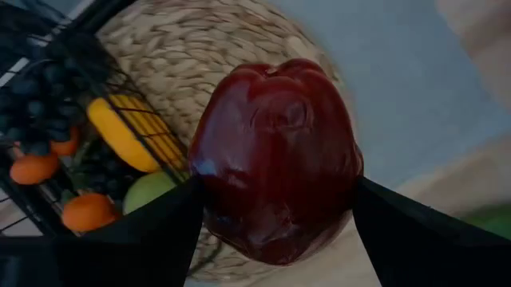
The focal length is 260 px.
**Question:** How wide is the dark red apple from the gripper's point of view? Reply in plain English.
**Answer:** Close to 61 millimeters.

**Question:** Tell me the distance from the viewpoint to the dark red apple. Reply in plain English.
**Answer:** That's 88 millimeters.

